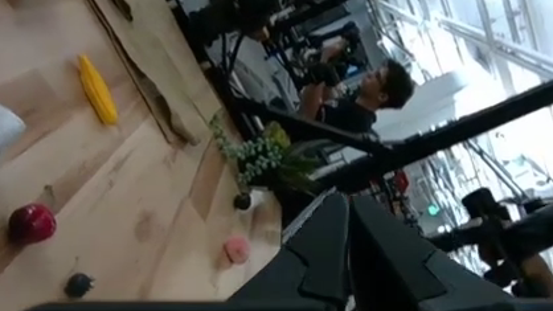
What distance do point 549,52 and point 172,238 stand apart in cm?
412.4

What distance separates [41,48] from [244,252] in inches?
12.30

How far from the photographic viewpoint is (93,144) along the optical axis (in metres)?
0.369

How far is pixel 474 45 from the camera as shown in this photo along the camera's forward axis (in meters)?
4.212

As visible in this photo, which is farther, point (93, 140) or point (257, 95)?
point (257, 95)

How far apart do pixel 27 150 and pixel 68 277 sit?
0.089 metres

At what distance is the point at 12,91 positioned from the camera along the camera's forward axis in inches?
12.13

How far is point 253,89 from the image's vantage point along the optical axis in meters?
0.792

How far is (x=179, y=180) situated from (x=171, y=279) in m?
0.125

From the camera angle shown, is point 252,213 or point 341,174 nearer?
point 252,213

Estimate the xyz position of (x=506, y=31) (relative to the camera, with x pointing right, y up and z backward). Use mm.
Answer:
(2212, 1199, -3901)

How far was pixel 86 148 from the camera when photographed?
36.0 centimetres

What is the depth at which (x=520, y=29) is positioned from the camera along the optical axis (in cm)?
379.2

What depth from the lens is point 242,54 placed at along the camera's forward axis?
80.2cm

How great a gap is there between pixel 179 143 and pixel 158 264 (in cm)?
17.7

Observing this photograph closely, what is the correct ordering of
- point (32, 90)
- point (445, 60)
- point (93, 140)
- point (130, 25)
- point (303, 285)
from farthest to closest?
point (445, 60) → point (130, 25) → point (93, 140) → point (32, 90) → point (303, 285)

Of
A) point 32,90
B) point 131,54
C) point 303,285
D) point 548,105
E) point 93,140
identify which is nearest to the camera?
point 303,285

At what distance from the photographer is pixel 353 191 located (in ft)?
2.718

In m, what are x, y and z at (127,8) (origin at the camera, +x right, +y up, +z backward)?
(-0.175, 0.174, -0.517)

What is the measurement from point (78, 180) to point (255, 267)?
0.309m

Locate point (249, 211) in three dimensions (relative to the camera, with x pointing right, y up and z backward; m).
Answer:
(-0.039, -0.083, -0.653)

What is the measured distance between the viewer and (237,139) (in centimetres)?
75.4

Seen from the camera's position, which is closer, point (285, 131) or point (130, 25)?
point (130, 25)
